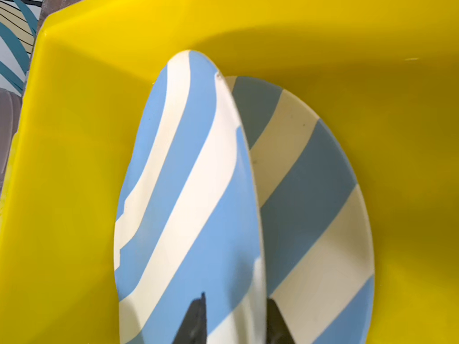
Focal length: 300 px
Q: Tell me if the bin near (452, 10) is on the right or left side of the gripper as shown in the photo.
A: right
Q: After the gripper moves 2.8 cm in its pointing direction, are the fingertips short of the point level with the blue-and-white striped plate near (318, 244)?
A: yes
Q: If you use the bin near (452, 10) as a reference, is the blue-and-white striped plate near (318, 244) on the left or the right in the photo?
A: left
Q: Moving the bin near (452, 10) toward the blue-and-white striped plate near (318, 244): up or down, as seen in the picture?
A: down
